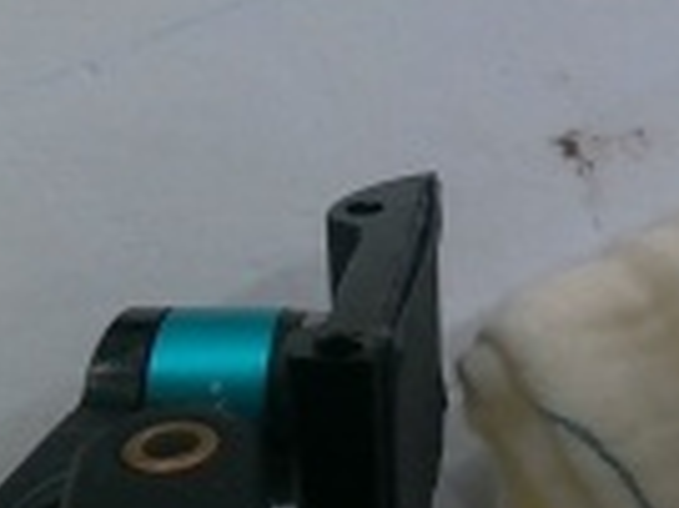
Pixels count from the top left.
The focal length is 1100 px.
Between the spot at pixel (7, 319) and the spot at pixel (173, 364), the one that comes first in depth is the spot at pixel (173, 364).
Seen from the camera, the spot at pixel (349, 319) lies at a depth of 7.6 centimeters.
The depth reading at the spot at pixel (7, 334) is 11.9 centimeters.
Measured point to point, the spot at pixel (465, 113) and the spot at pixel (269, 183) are 2.7 centimeters apart.
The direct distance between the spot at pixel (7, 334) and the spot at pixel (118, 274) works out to 1.3 centimeters.
